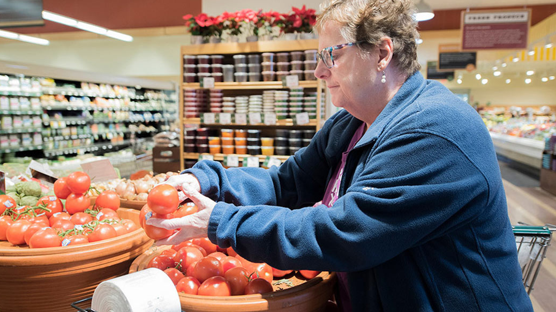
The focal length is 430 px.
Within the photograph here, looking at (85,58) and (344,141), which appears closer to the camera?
(344,141)

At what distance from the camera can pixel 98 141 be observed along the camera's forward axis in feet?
33.1

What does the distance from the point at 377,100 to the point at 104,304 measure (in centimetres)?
94

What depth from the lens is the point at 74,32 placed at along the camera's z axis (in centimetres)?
1275

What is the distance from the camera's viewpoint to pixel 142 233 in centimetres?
147

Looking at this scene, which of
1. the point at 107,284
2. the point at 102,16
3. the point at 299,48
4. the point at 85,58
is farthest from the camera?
the point at 85,58

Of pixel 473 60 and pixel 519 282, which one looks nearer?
pixel 519 282

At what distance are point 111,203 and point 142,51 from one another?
12690mm

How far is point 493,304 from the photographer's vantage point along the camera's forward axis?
1137 mm

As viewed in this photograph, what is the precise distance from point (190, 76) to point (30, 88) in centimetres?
460

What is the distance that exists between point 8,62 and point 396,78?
305 inches

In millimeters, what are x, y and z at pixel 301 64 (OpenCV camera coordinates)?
(241, -937, 4469)

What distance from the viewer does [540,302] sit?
3.85 m

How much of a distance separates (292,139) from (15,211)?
311 cm

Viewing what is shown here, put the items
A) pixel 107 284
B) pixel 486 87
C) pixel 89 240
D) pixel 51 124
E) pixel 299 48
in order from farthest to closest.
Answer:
1. pixel 486 87
2. pixel 51 124
3. pixel 299 48
4. pixel 89 240
5. pixel 107 284

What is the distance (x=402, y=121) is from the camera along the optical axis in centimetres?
113

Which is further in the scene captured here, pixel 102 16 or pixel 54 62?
pixel 54 62

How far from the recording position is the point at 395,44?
51.0 inches

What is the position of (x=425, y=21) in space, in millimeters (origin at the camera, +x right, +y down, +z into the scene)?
(4225, -3868, 12674)

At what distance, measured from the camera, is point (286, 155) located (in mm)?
4555

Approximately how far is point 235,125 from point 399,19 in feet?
12.5

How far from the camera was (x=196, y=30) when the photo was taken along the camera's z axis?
15.7ft

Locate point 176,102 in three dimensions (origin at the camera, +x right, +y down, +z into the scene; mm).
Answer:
(-3168, -1677, 13385)
